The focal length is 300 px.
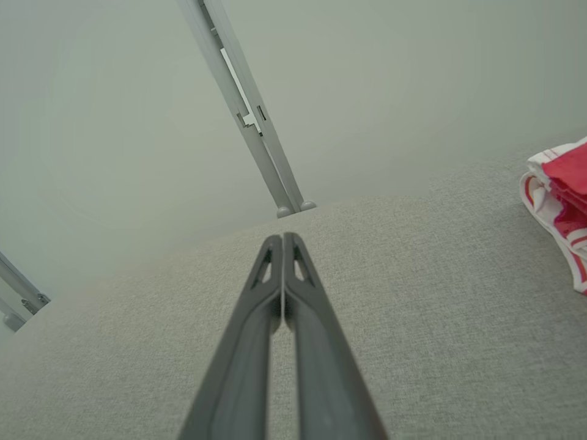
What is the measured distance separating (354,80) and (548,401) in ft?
2.015

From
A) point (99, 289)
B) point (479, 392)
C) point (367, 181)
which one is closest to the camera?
point (479, 392)

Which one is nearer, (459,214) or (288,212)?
(459,214)

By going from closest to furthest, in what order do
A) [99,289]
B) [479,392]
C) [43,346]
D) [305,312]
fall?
[305,312], [479,392], [43,346], [99,289]

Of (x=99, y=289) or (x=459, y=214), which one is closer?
(x=459, y=214)

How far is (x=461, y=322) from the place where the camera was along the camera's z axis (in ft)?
0.719

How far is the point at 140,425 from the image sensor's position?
24.2 cm

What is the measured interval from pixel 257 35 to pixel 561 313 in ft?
2.124

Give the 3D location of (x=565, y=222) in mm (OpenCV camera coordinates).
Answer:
(213, 2, 245)

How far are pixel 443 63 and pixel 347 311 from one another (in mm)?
583

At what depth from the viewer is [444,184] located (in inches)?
14.92

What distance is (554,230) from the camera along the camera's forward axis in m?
0.250

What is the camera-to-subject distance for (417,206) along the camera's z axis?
0.357 meters

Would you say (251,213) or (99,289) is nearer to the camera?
(99,289)

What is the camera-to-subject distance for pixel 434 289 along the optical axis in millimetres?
249

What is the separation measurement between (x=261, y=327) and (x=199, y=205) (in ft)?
2.638

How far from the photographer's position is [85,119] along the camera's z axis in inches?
28.66

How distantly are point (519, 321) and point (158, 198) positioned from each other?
83.1cm

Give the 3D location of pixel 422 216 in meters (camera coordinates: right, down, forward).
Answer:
(0.139, -0.004, 0.336)

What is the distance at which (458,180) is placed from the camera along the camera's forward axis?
37.9 cm

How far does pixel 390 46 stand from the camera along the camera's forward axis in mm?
604

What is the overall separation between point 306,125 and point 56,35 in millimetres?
615

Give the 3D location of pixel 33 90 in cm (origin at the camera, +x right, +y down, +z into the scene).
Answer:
(-65.9, -33.0, 69.8)
